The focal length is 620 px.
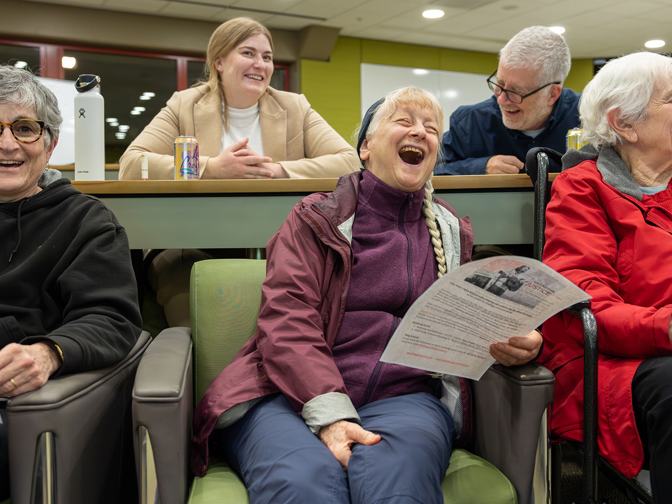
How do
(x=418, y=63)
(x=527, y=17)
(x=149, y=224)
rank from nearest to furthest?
(x=149, y=224) → (x=527, y=17) → (x=418, y=63)

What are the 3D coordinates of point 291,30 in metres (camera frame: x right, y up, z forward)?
(-0.58, 2.86, 8.02)

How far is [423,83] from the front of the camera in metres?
8.89

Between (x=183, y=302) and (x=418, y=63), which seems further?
(x=418, y=63)

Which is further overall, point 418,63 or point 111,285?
point 418,63

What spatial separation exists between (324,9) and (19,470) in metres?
6.79

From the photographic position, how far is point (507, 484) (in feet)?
4.09

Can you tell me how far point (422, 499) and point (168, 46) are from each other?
24.0ft

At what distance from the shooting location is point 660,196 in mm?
1613

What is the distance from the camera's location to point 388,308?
1519 millimetres

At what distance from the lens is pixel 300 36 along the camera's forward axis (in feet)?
26.2

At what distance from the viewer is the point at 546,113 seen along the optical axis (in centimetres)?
259

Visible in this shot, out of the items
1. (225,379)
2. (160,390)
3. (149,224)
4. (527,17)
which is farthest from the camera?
(527,17)

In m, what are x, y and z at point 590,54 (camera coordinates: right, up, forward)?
(3.78, 2.94, 9.11)

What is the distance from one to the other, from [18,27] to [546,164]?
6.82 metres

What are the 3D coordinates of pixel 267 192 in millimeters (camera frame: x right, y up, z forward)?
(-211, 183, 1916)

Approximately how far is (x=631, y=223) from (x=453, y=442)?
690 millimetres

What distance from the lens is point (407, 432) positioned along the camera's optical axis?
48.8 inches

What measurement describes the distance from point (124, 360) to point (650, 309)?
1.16m

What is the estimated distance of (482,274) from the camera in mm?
1044

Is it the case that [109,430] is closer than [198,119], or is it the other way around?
[109,430]

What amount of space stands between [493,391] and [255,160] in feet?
3.52

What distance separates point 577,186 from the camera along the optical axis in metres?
1.59
